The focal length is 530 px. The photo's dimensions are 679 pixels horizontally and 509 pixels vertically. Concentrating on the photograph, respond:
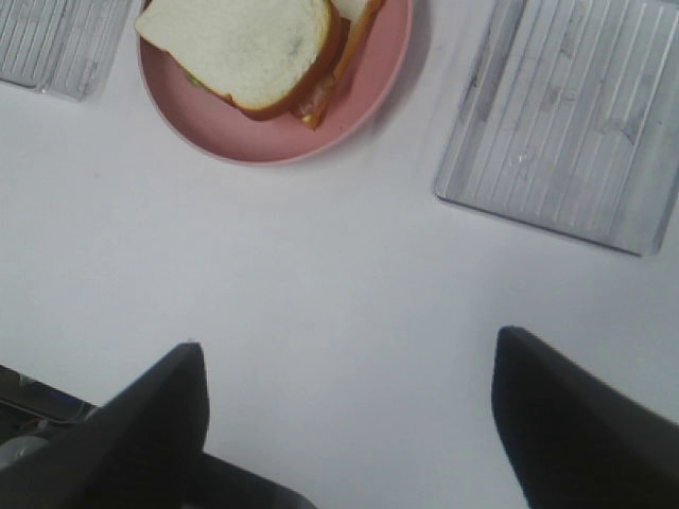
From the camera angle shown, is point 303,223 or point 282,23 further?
point 303,223

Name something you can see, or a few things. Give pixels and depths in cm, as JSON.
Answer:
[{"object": "sandwich", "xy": [248, 44], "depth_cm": 35.3}]

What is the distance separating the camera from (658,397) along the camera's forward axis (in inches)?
13.19

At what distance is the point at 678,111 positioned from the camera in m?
0.344

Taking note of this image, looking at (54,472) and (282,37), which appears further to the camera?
(282,37)

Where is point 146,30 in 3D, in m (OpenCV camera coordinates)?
(-0.135, -0.143, 0.374)

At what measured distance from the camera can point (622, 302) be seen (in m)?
0.343

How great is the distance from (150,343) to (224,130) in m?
0.172

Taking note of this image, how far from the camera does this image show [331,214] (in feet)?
1.270

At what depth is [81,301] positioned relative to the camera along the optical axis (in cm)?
42.5

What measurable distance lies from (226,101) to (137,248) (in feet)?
0.464

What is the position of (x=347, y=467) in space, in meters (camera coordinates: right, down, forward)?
(0.005, 0.161, 0.371)

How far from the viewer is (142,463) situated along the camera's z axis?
0.087 m

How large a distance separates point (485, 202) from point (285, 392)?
0.642 ft

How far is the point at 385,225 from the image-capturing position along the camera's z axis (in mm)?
378

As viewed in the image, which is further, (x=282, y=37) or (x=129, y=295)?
(x=129, y=295)

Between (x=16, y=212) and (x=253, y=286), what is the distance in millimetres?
217

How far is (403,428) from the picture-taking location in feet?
1.197
